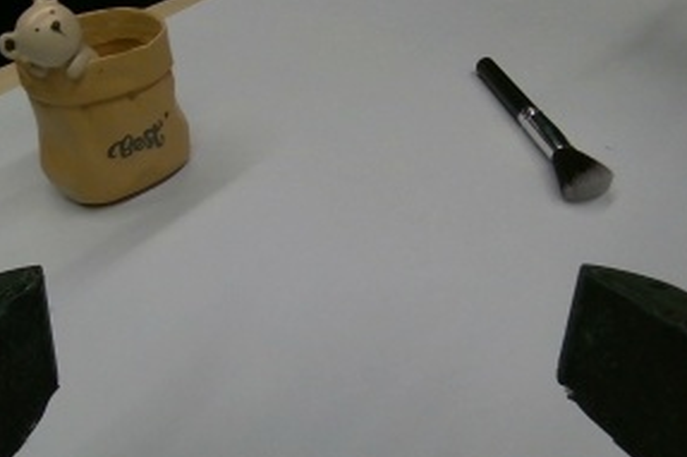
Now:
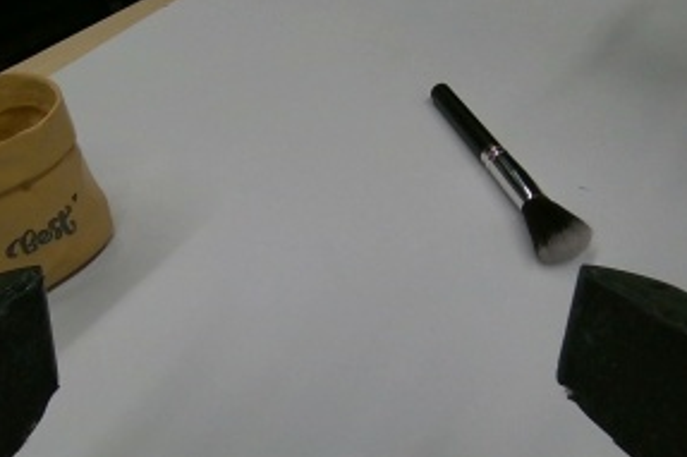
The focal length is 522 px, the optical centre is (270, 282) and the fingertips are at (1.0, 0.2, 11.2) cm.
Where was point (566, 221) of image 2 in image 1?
[589, 165]
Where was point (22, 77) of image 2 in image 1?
[132, 12]
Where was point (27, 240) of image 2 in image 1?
[125, 144]
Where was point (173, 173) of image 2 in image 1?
[241, 117]
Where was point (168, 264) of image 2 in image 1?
[236, 184]
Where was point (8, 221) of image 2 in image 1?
[113, 124]
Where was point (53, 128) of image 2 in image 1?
[157, 51]
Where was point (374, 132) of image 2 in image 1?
[423, 94]
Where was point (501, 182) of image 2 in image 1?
[534, 136]
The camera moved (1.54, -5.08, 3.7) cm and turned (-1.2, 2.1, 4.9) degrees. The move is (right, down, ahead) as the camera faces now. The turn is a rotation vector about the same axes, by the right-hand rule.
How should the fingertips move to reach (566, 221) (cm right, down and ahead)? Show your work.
Match in image 1: (589, 165)
Lens distortion: small
Without the rotation = (589, 165) rotated by (1.2, -2.1, -4.9) degrees = (554, 130)
Disparity in y = 130 - 221 = -91 px
Pixels from centre = 130 - 282 = -152 px
Depth = (focal length * move down - pixels from centre * move ahead) / disparity = (522 * (-5.08) - (-152) * 3.7) / (-91) = (-2651.76 - (-562.4)) / (-91) = -2089.36 / (-91) = 23.0 cm
Right of the camera = (x - centre x) * depth / focal length = (566 - 270) * 23.0 / 522 = 13.0 cm
Down from the camera = (y - centre y) * depth / focal length = (221 - 282) * 23.0 / 522 = -2.7 cm
From the fingertips = (right, down, depth) - fingertips = (13.0, -2.7, 23.0) - (1.0, 0.2, 11.2) = (12.0, -2.9, 11.8) cm
Would closing now pinch that exact spot? no
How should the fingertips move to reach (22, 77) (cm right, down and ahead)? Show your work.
Match in image 1: (132, 12)
Lens distortion: small
Without the rotation = (132, 12) rotated by (1.2, -2.1, -4.9) degrees = (86, 9)
Disparity in y = 9 - 77 = -68 px
Pixels from centre = 9 - 282 = -273 px
Depth = (focal length * move down - pixels from centre * move ahead) / disparity = (522 * (-5.08) - (-273) * 3.7) / (-68) = (-2651.76 - (-1010.1)) / (-68) = -1641.66 / (-68) = 24.1 cm
Right of the camera ~ -11.6 cm
Down from the camera ~ -9.6 cm
From the fingertips = (right, down, depth) - fingertips = (-11.6, -9.6, 24.1) - (1.0, 0.2, 11.2) = (-12.6, -9.8, 12.9) cm
Would closing now pinch that exact spot? no
